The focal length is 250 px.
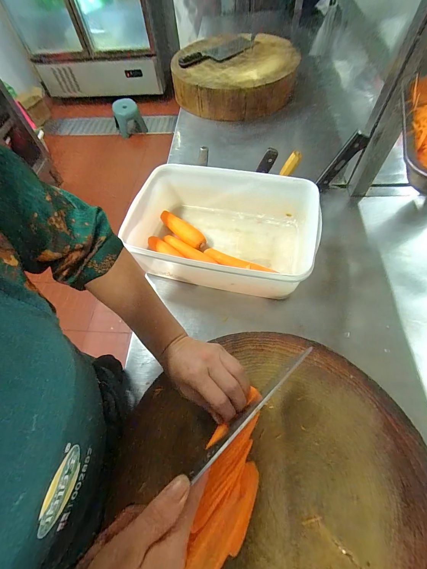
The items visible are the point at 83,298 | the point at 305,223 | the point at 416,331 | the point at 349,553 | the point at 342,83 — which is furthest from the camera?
the point at 342,83

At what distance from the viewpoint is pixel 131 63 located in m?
2.091

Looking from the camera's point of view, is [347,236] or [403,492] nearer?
[403,492]

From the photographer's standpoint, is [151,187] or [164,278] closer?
[164,278]

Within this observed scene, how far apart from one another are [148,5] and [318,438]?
2.550 meters

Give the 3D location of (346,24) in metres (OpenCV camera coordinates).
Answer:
(0.641, -1.250, 1.215)

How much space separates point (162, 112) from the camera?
223.4cm

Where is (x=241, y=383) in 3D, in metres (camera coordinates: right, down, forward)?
(0.034, 0.120, 0.306)

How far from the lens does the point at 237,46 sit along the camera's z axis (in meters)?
0.973

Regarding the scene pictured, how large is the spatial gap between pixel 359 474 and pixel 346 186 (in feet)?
2.125

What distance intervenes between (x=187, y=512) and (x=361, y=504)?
0.222 m

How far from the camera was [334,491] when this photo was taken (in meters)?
0.304

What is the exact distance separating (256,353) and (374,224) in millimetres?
506

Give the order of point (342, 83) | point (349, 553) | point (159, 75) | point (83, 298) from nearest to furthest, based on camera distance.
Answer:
point (349, 553) → point (83, 298) → point (342, 83) → point (159, 75)

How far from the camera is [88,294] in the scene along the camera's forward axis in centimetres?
68.2

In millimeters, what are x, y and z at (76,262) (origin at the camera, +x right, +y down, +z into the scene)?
(-167, -27, 308)

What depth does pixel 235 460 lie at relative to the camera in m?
0.300

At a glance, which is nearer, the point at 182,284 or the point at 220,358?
the point at 220,358

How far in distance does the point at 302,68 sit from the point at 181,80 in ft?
1.289

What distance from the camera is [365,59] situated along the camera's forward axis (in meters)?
1.253

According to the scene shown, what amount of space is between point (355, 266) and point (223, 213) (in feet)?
1.136

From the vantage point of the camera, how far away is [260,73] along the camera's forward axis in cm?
88.9

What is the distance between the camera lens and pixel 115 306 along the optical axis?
0.346 meters
